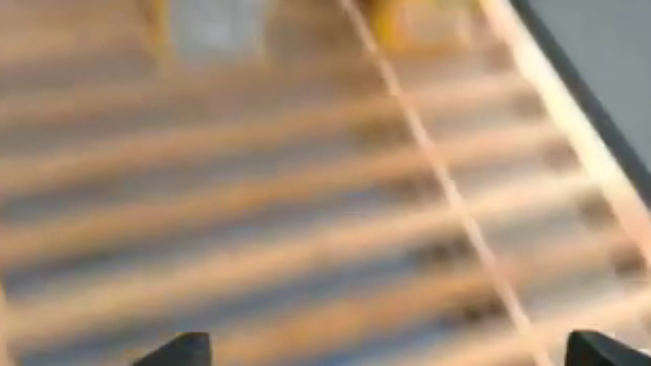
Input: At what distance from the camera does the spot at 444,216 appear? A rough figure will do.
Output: Approx. 257 mm.
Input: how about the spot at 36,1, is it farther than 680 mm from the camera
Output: No.
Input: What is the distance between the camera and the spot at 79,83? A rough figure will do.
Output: Approx. 262 mm.
